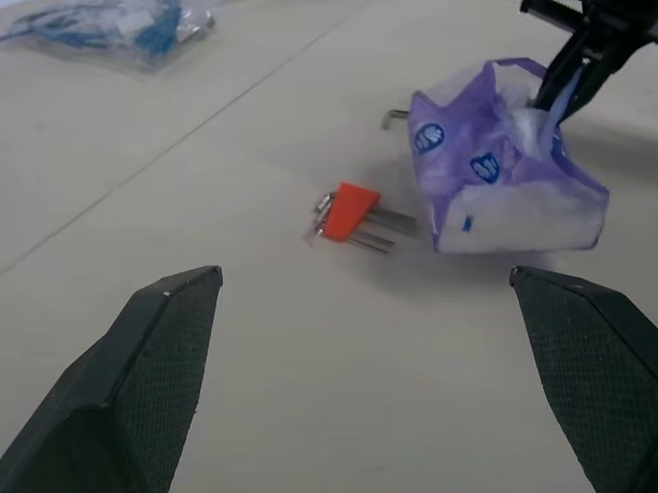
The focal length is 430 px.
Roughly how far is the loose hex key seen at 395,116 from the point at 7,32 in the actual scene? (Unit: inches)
About 18 inches
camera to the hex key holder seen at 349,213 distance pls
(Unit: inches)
About 11 inches
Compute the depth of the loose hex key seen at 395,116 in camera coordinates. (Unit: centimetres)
About 37 centimetres
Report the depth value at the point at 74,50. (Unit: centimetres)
About 44 centimetres
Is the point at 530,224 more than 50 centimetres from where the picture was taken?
No
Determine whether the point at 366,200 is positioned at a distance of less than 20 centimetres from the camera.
No
